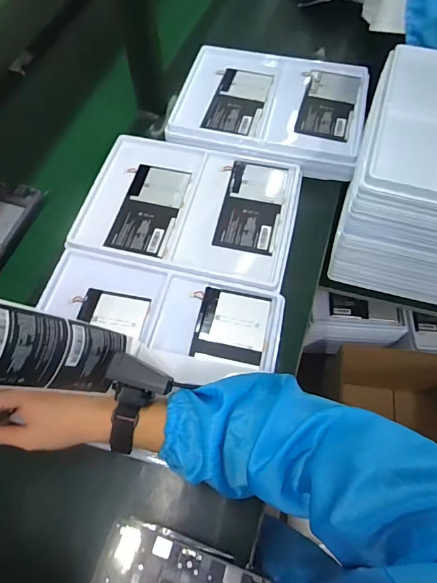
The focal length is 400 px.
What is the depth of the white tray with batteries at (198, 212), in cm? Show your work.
Edges: (90, 188), (293, 230)
Real size ≈ 32.6 cm
Size in pixels = sqrt((293 - 90)^2 + (230 - 188)^2) = 207 px
Depth = focal length * real size / size in pixels = 400 * 32.6 / 207 = 63.0 cm
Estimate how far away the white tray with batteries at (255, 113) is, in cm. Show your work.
Edges: (175, 100), (363, 127)
Real size ≈ 33.9 cm
Size in pixels = sqrt((363 - 175)^2 + (127 - 100)^2) = 190 px
Depth = focal length * real size / size in pixels = 400 * 33.9 / 190 = 71.4 cm
